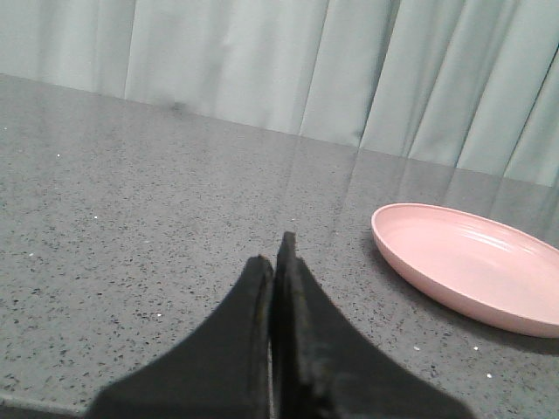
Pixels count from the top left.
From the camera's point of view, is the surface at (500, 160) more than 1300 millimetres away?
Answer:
no
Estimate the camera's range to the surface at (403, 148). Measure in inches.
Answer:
31.7 inches
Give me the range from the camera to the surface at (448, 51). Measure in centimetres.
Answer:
73.9 centimetres
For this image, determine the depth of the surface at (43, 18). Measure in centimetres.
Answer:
72.2 centimetres
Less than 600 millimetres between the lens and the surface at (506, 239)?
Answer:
yes
